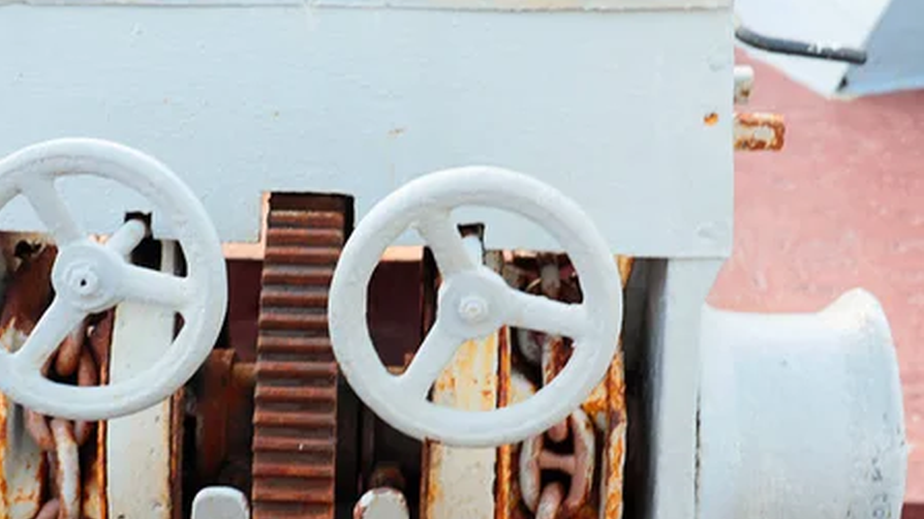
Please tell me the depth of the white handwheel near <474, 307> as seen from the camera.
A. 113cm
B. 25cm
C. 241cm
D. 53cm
C. 241cm
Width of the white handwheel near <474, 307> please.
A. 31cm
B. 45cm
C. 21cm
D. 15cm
A. 31cm
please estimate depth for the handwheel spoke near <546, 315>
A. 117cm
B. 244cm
B. 244cm
